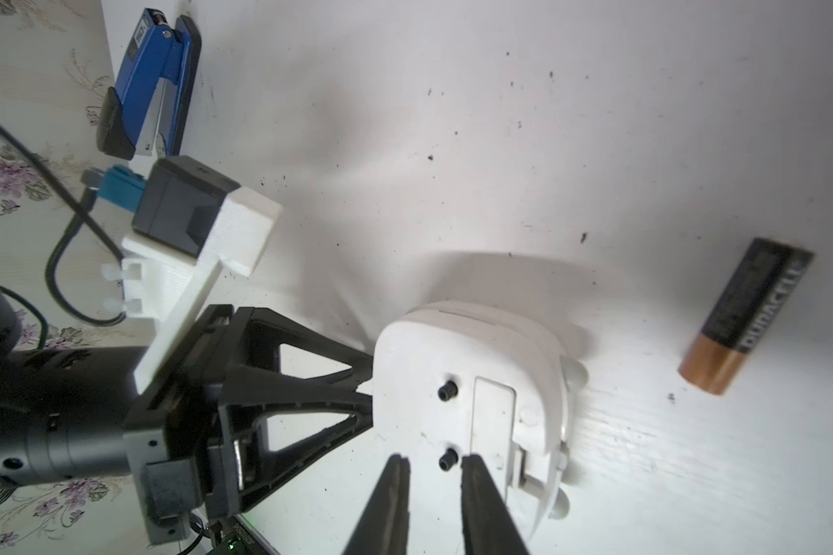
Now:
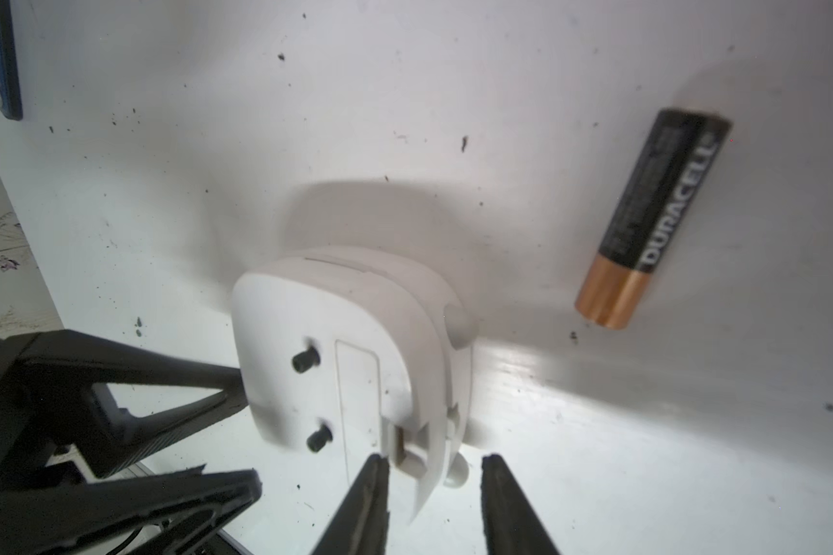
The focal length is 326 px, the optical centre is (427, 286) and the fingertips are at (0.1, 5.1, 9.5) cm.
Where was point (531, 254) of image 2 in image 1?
[636, 327]
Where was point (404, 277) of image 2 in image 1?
[527, 331]
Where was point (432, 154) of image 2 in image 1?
[554, 242]
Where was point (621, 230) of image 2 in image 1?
[723, 319]
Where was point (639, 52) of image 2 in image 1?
[737, 193]
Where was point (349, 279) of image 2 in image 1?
[487, 330]
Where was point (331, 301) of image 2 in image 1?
[477, 346]
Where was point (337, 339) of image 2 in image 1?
[478, 376]
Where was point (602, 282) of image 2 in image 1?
[704, 356]
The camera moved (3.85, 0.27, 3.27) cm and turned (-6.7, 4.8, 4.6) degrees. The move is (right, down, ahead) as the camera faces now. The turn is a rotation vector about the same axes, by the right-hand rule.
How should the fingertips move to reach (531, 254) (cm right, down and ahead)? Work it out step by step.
Same point in image 1: (636, 327)
Lens distortion: small
Without the rotation = (636, 327) rotated by (6.7, -4.8, -4.6) degrees = (599, 273)
Disparity in x = 599 - 531 = 68 px
Pixels from centre = 599 - 427 = 172 px
Depth = (focal length · move right - pixels from centre · move ahead) / disparity = (326 · 3.85 - 172 · 3.27) / 68 = (1255.1 - 562.44) / 68 = 692.66 / 68 = 10.2 cm
Right of the camera = (x - centre x) · depth / focal length = (531 - 427) · 10.2 / 326 = 3.3 cm
Down from the camera = (y - centre y) · depth / focal length = (254 - 286) · 10.2 / 326 = -1.0 cm
Offset = (right, down, depth) - fingertips = (3.3, -1.0, 10.2) - (0.1, 5.1, 9.5) = (3.2, -6.1, 0.7) cm
Would the fingertips close on that exact spot? no
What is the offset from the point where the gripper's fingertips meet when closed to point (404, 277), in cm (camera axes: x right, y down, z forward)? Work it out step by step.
Same point in image 1: (527, 331)
Lens distortion: small
Without the rotation = (527, 331) rotated by (6.7, -4.8, -4.6) degrees = (499, 285)
Disparity in x = 499 - 404 = 95 px
Pixels from centre = 499 - 427 = 72 px
Depth = (focal length · move right - pixels from centre · move ahead) / disparity = (326 · 3.85 - 72 · 3.27) / 95 = (1255.1 - 235.44) / 95 = 1019.66 / 95 = 10.7 cm
Right of the camera = (x - centre x) · depth / focal length = (404 - 427) · 10.7 / 326 = -0.8 cm
Down from the camera = (y - centre y) · depth / focal length = (277 - 286) · 10.7 / 326 = -0.3 cm
Offset = (right, down, depth) - fingertips = (-0.8, -0.3, 10.7) - (0.1, 5.1, 9.5) = (-0.9, -5.4, 1.2) cm
Would the fingertips close on that exact spot? no
